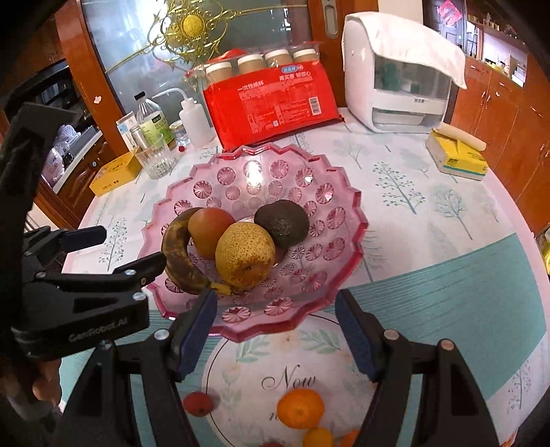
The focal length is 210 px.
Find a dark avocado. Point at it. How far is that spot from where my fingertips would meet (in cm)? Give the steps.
Where the fingertips would meet: pixel (277, 294), depth: about 12.9 cm
Dark avocado: pixel (283, 219), depth: about 23.5 cm
Forward = object depth - fingertip depth = 23.5 - 12.9 = 10.6 cm
Right of the fingertips: about 0.8 cm
Down from the fingertips: about -5.6 cm
Distance = sqrt(forward^2 + right^2 + down^2) = sqrt(10.6^2 + 0.8^2 + (-5.6)^2) = 12.0 cm
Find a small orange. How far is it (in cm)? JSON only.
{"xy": [300, 409], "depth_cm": 14.2}
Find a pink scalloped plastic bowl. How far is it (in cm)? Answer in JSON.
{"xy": [241, 180], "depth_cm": 31.9}
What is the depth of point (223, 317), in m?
0.182
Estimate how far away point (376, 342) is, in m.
0.068
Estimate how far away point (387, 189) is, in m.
0.310
